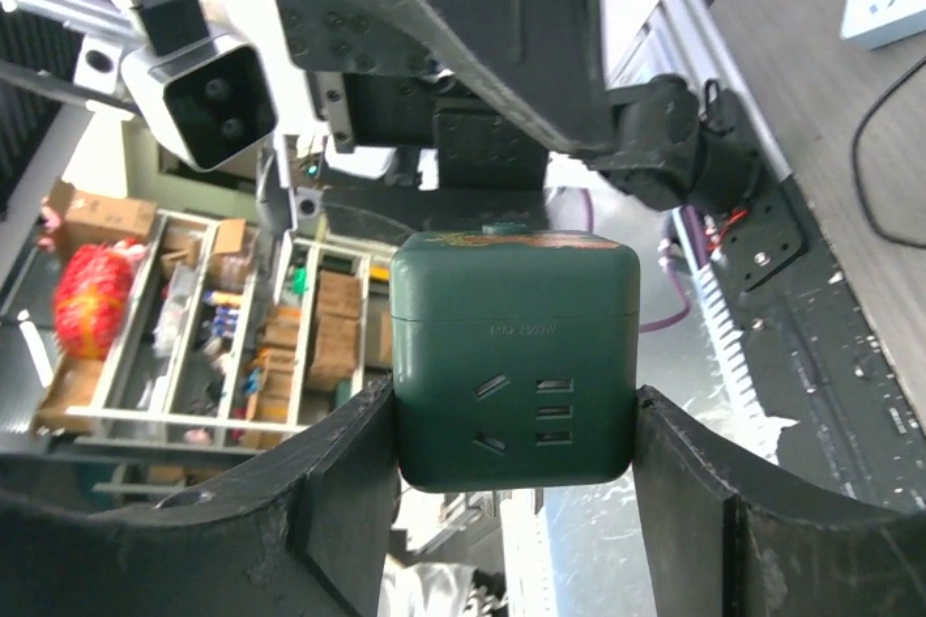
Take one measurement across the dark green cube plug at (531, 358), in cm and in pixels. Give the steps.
Real size ≈ 5.3 cm
Edges: (393, 358), (635, 358)
Size in pixels = 635 - 393 = 242 px
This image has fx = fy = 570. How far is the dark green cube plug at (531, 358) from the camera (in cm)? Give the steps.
Depth = focal length × real size / size in pixels = 570 × 5.3 / 242 = 12.5 cm
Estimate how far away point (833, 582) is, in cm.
5.4
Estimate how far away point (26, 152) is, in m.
3.67
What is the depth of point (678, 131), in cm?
41.9
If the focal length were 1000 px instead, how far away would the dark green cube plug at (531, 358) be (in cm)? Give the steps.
Depth = focal length × real size / size in pixels = 1000 × 5.3 / 242 = 21.9 cm
